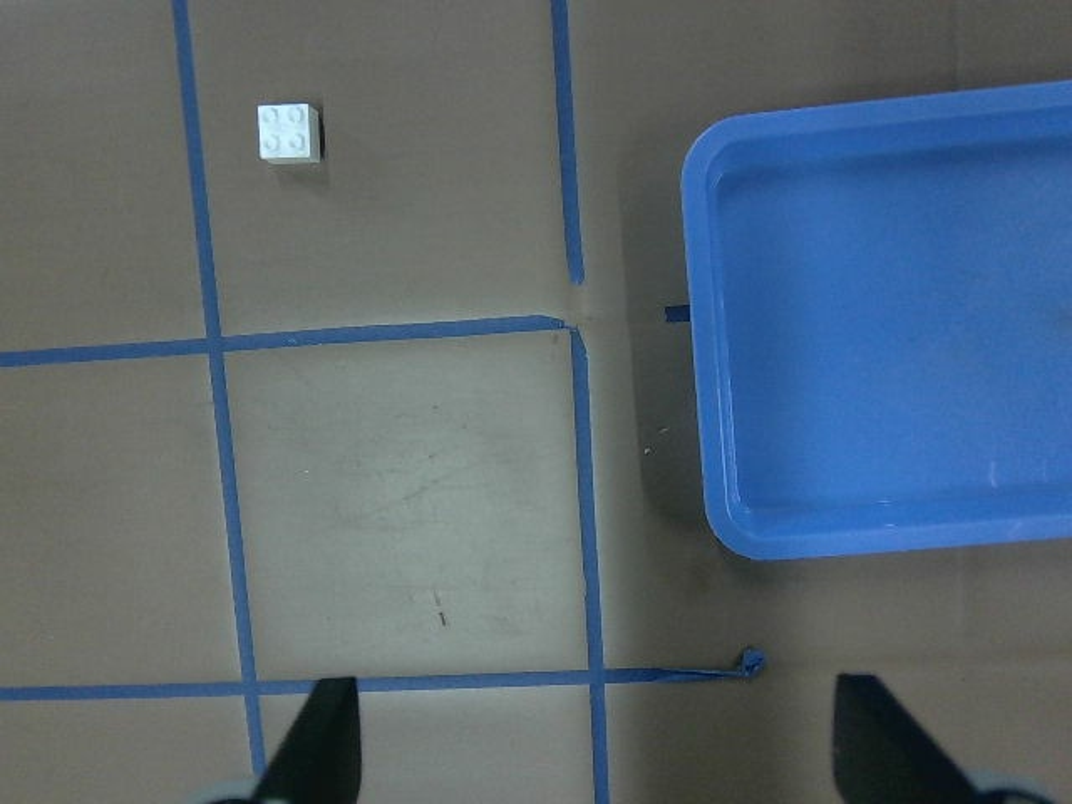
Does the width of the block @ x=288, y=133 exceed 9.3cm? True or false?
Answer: False
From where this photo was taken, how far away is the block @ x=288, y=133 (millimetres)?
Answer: Approx. 484mm
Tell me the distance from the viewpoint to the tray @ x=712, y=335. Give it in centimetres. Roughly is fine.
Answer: Approx. 46cm
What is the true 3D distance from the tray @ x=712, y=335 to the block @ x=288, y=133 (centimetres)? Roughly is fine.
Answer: Approx. 29cm
